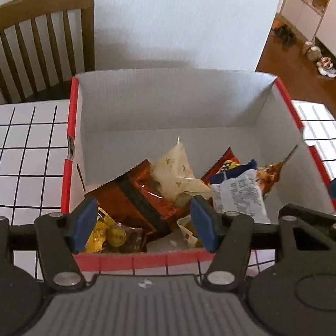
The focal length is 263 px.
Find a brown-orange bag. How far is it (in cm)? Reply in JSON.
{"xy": [137, 196], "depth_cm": 27.8}
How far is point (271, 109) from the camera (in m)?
0.353
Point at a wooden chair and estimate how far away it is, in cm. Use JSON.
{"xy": [37, 1], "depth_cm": 67.6}
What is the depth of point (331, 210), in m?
0.224
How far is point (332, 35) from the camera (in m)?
1.767
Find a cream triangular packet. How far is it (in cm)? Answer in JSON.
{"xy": [175, 171], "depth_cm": 29.5}
